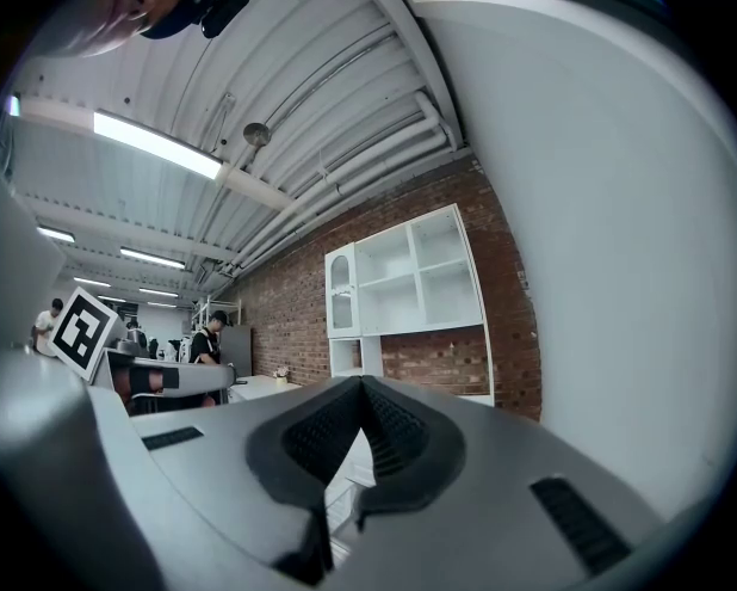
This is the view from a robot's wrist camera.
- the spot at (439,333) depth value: 1132 mm.
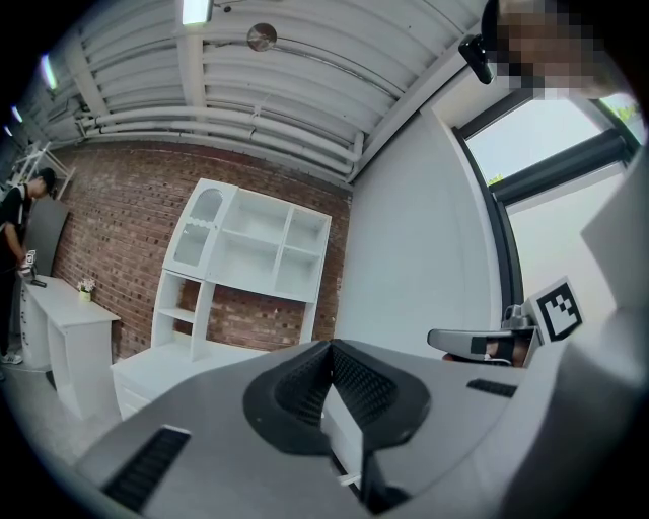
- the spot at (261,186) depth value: 1268 mm.
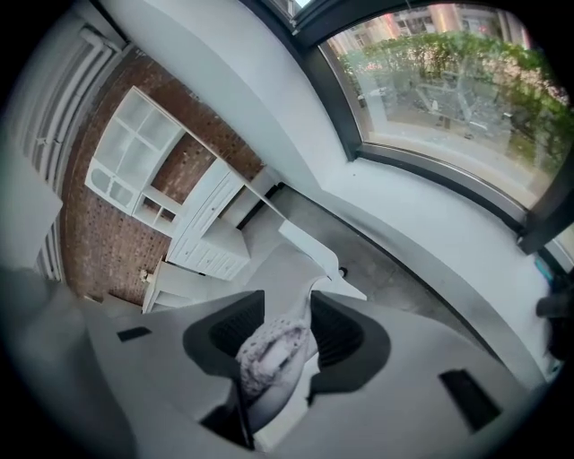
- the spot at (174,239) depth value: 1075 mm.
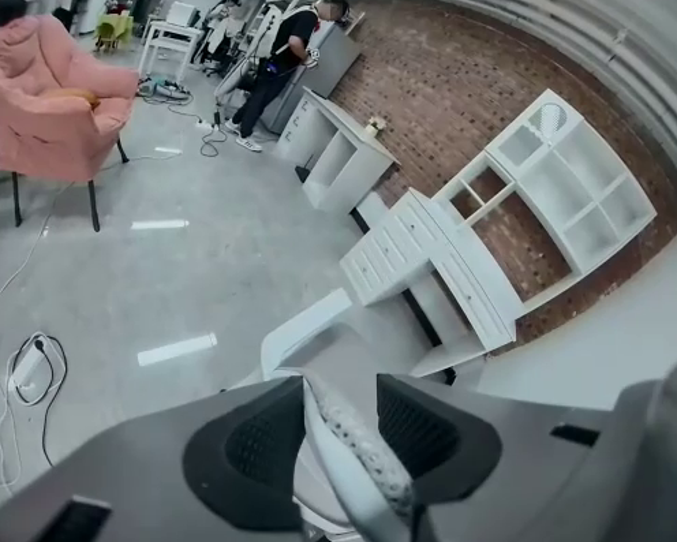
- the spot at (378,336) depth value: 1365 mm.
